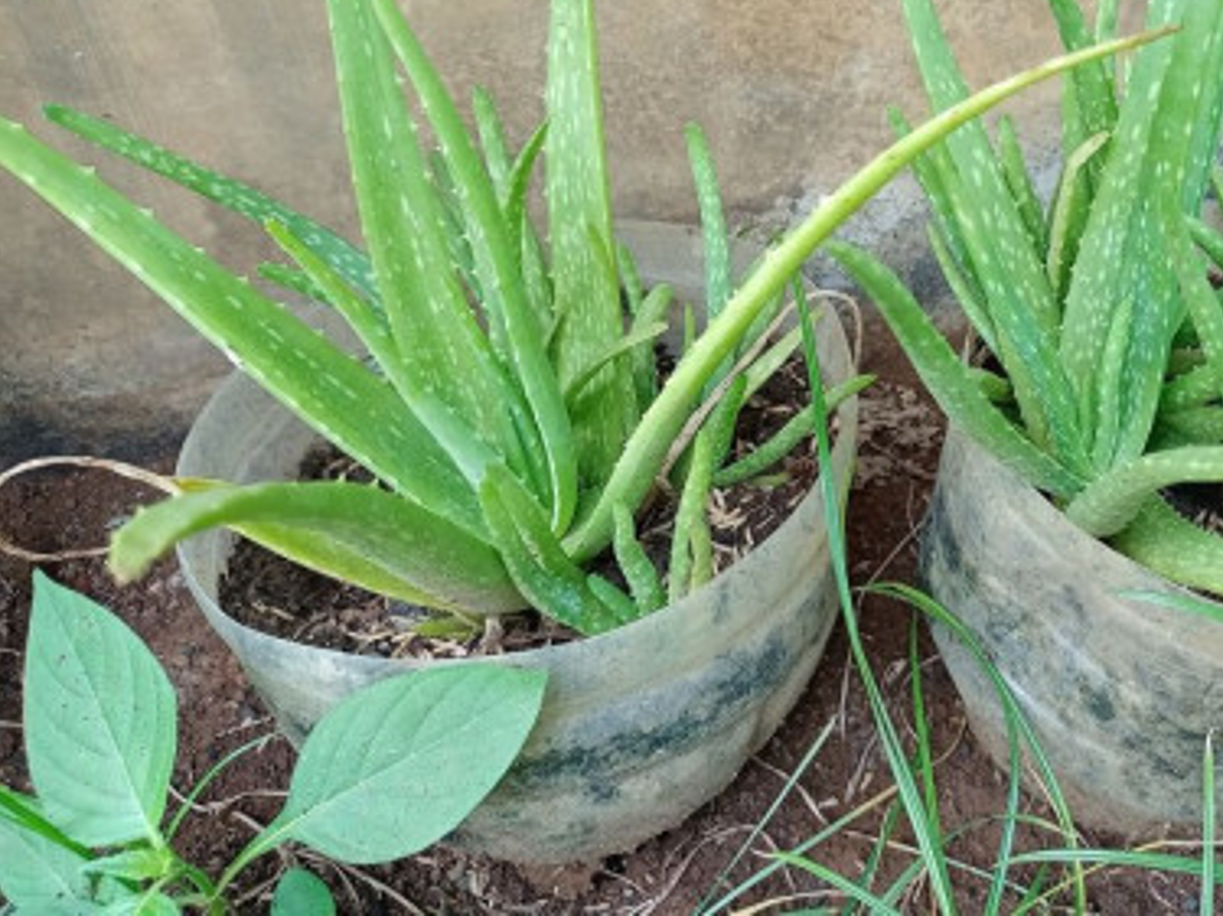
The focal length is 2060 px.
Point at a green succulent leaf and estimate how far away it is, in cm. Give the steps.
Position in the image: (334, 539)
Edge pixels: (141, 510), (507, 572)
Size in pixels = sqrt((507 - 141)^2 + (572 - 510)^2) = 371 px
Actual size ≈ 14.4 cm
Distance = focal length * actual size / size in pixels = 2060 * 14.4 / 371 = 80.0 cm
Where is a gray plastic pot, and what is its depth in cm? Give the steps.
Position in the image: (598, 689)
Edge pixels: (187, 572), (800, 689)
Size in pixels = sqrt((800 - 187)^2 + (689 - 572)^2) = 624 px
Actual size ≈ 26.9 cm
Distance = focal length * actual size / size in pixels = 2060 * 26.9 / 624 = 88.8 cm
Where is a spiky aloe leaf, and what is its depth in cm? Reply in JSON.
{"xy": [383, 115], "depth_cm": 80.1}
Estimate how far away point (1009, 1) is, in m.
1.153
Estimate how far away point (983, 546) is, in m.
0.924
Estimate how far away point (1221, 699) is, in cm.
86.9
